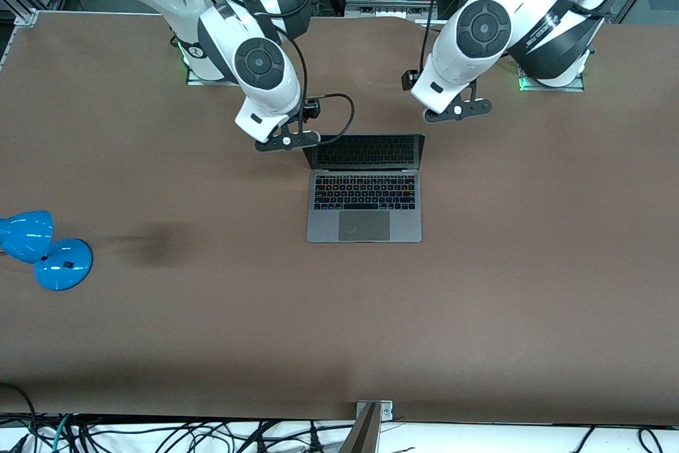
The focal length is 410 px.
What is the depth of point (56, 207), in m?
1.124
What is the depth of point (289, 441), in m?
0.936
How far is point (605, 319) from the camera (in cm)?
102.8
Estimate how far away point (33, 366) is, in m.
0.995
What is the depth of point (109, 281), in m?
1.061
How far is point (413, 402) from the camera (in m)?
0.968
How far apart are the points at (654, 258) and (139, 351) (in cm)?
133.3
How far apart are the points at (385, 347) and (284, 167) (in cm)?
56.9
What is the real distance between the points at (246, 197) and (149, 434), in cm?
61.2
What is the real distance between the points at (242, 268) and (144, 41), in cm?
83.1
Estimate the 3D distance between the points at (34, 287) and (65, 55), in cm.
74.0
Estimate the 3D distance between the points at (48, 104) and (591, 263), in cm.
162.5
